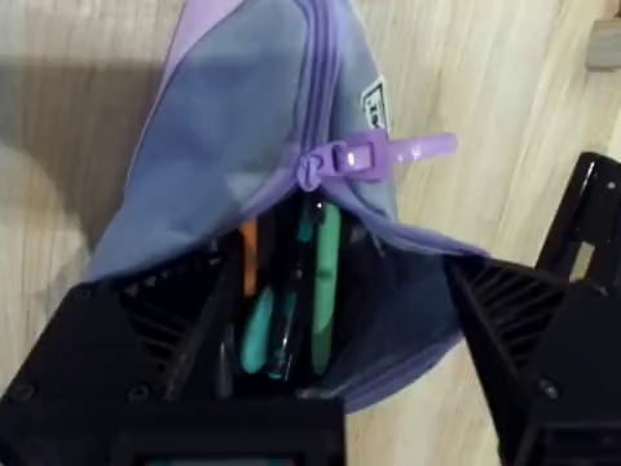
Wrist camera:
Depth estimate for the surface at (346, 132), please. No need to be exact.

Its depth is about 190 mm.

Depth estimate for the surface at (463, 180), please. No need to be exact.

Its depth is about 292 mm.

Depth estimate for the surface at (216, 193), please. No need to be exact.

Its depth is about 193 mm.

